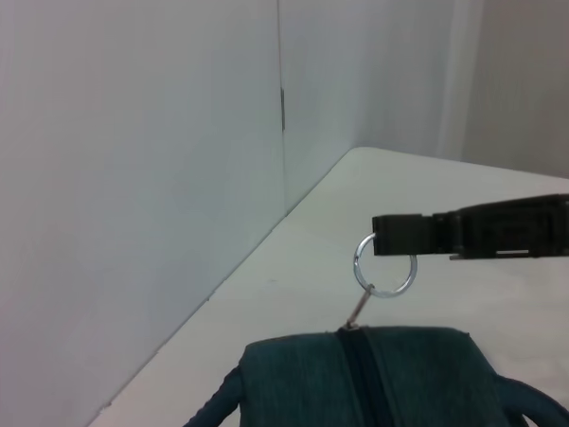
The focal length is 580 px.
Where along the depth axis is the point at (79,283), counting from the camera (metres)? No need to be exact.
Around 0.37 metres.
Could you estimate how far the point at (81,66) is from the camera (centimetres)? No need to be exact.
Around 34 centimetres.
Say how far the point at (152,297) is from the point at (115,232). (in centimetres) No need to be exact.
Around 8 centimetres.
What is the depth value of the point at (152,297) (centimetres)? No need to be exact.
Around 45 centimetres.
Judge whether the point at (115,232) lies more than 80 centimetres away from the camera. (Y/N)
N.
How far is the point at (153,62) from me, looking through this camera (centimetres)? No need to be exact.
Around 39 centimetres.
